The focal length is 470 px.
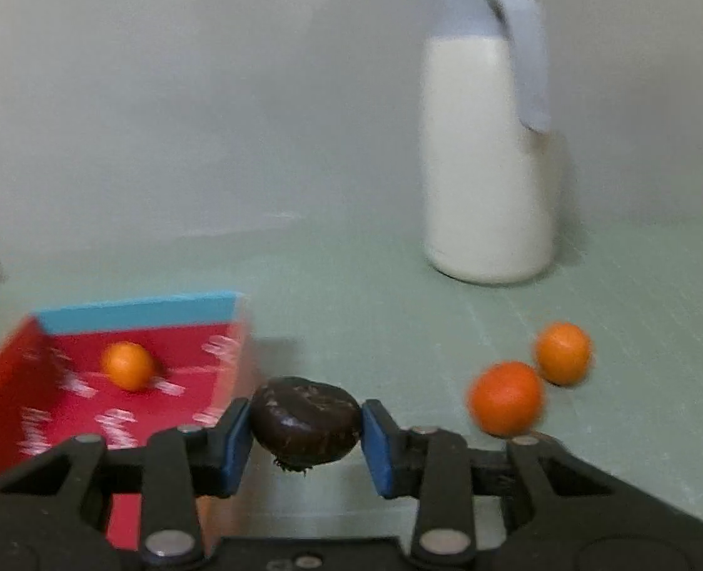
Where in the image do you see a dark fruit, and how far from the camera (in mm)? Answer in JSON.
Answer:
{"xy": [306, 426], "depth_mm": 122}

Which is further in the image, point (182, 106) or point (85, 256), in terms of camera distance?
point (85, 256)

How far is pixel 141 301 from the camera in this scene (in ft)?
0.93

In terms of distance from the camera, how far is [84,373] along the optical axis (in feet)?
0.97

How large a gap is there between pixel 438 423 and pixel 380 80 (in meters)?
0.35

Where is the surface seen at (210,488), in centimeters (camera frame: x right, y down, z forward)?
(-3.1, 4.6, 9.5)

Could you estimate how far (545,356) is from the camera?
259mm

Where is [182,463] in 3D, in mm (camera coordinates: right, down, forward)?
(-33, 35, 82)

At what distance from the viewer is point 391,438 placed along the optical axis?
4.25 inches

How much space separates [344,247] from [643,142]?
0.40 metres

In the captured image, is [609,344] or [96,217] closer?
[609,344]

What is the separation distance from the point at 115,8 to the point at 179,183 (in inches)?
8.89

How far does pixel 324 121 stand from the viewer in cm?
47.1

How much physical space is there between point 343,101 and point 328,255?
16.4 cm

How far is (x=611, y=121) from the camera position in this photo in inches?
18.41

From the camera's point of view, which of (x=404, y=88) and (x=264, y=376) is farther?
(x=404, y=88)

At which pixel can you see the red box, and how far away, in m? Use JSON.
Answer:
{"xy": [9, 426], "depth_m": 0.226}

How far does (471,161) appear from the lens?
34.5cm

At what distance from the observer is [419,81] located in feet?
1.49
